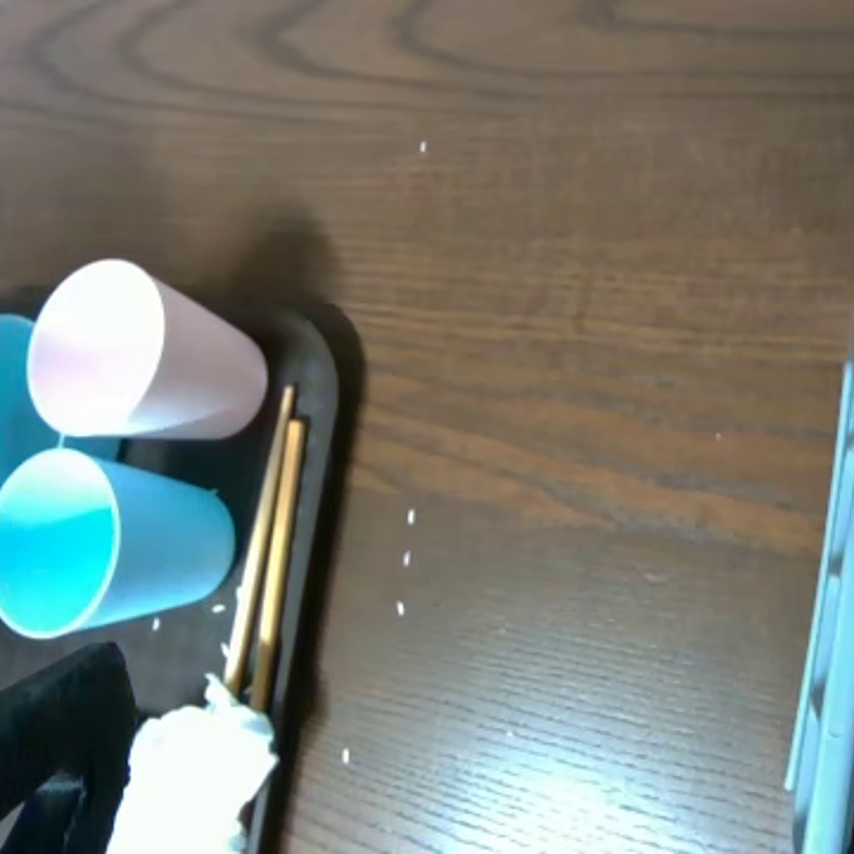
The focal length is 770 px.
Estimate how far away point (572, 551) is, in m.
0.33
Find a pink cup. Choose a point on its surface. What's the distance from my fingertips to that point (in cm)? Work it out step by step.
Where the fingertips would meet: at (534, 706), depth ≈ 9.5 cm
Pink cup: at (145, 368), depth ≈ 32.1 cm
Forward = object depth - fingertip depth = 32.1 - 9.5 = 22.6 cm
Right of the fingertips ≈ -16.3 cm
Down from the fingertips ≈ -5.8 cm
Straight-line distance = √(forward² + right² + down²) = √(22.6² + (-16.3)² + (-5.8)²) = 28.5 cm
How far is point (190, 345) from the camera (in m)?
0.33
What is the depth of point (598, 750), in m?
0.31
